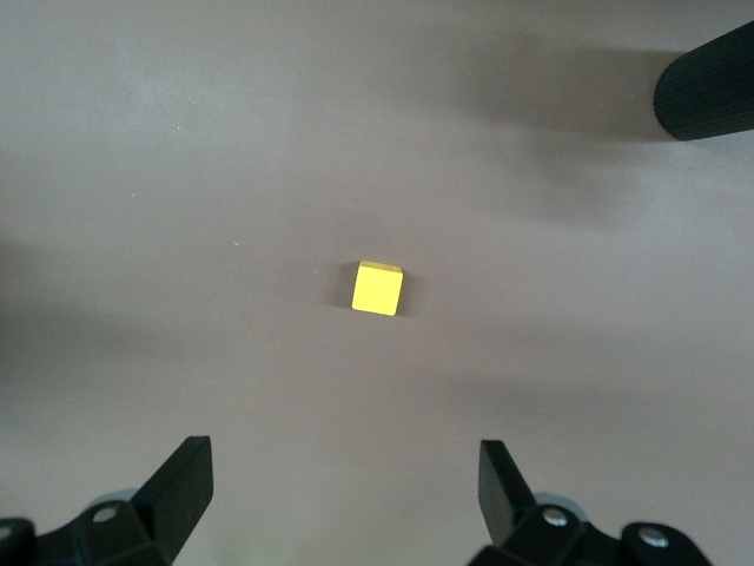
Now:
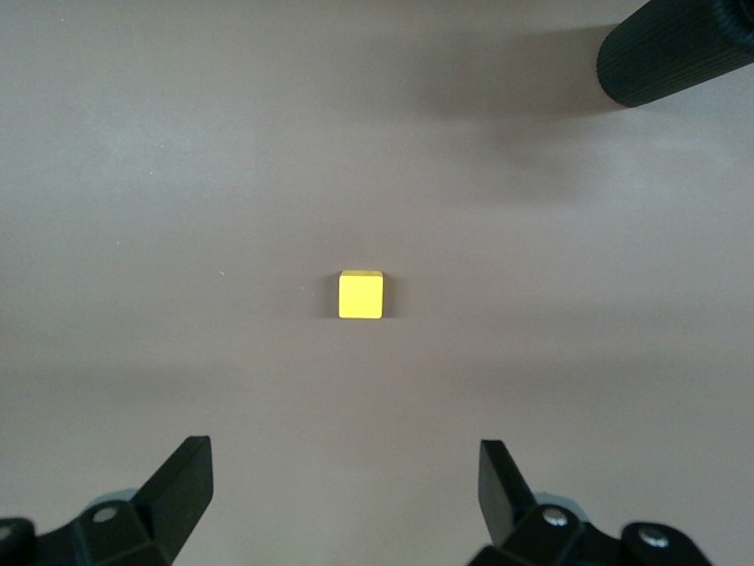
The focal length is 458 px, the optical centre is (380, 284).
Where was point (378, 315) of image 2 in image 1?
[392, 312]
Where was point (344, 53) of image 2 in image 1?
[399, 36]
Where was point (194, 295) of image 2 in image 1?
[204, 262]
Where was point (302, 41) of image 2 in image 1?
[357, 17]
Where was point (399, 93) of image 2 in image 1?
[449, 87]
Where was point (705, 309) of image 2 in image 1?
[716, 355]
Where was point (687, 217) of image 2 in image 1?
[716, 261]
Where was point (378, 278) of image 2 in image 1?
[398, 275]
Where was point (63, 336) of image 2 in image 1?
[60, 283]
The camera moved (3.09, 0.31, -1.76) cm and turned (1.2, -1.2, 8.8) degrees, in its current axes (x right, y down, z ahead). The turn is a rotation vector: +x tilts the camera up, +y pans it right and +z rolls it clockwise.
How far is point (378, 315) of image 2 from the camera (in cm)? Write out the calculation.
Same point in image 1: (392, 312)
Lens distortion: small
Without the rotation = (392, 312) rotated by (-1.2, 1.2, -8.8) degrees = (406, 319)
Shift in x = 406 − 378 = 28 px
Pixels from centre = 406 − 380 = 26 px
Depth = (focal length × move right − pixels from centre × move ahead) ÷ shift = (458 × 3.09 − 26 × (-1.76)) ÷ 28 = (1415.22 − (-45.76)) ÷ 28 = 1460.98 ÷ 28 = 52.2 cm
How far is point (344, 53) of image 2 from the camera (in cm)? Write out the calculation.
Same point in image 1: (399, 36)
Lens distortion: small
Without the rotation = (399, 36) rotated by (-1.2, 1.2, -8.8) degrees = (371, 47)
Shift in x = 371 − 344 = 27 px
Pixels from centre = 371 − 380 = -9 px
Depth = (focal length × move right − pixels from centre × move ahead) ÷ shift = (458 × 3.09 − (-9) × (-1.76)) ÷ 27 = (1415.22 − 15.84) ÷ 27 = 1399.38 ÷ 27 = 51.8 cm
